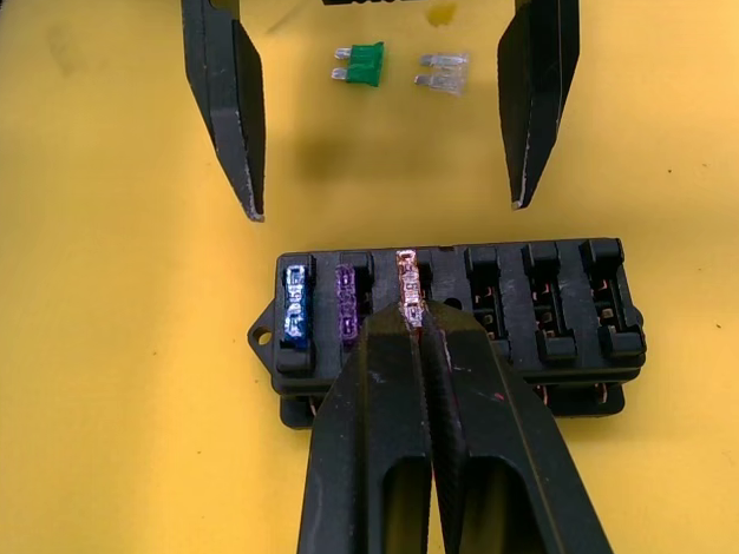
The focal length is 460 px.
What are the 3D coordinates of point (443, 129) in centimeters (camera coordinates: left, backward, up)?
(-2.7, -16.5, 5.3)

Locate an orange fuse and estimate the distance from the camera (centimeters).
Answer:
(406, 279), 11.1 centimeters

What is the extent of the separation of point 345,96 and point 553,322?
111 mm

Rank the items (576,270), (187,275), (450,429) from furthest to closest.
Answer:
(187,275)
(576,270)
(450,429)

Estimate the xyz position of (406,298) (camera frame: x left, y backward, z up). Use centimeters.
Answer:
(-0.9, -10.5, -0.5)

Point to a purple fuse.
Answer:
[346,307]

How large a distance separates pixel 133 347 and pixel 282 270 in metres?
0.055

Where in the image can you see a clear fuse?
(446, 72)

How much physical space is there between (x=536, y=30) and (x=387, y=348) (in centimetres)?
9.6

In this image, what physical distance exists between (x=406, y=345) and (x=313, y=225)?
0.084m

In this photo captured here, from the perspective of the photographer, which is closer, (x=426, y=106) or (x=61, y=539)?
(x=61, y=539)

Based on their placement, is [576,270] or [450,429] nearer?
[450,429]

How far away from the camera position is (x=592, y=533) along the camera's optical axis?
5.3cm

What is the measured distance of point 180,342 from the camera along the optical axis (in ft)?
0.453

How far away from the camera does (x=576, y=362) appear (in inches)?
4.37

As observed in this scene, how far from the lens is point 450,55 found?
6.93 inches

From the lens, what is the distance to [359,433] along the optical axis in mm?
62

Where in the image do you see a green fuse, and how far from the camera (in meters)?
[364, 65], 0.171 meters

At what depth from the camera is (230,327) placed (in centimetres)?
14.0

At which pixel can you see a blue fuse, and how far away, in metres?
[296,314], 0.114 metres

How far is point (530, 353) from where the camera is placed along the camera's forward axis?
0.112 meters

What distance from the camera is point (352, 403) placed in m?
0.068
